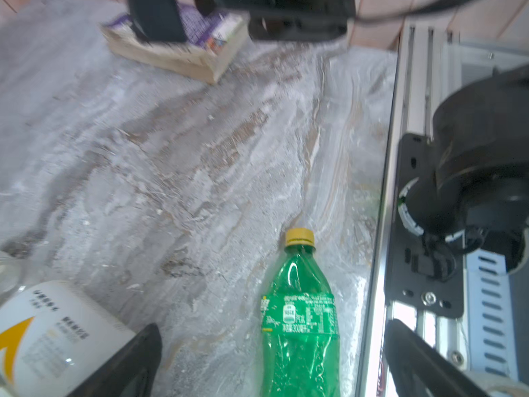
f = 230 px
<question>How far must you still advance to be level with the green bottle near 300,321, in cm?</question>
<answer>About 6.7 centimetres</answer>
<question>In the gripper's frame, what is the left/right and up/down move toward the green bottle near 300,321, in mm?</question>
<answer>Right 25 millimetres, down 80 millimetres</answer>
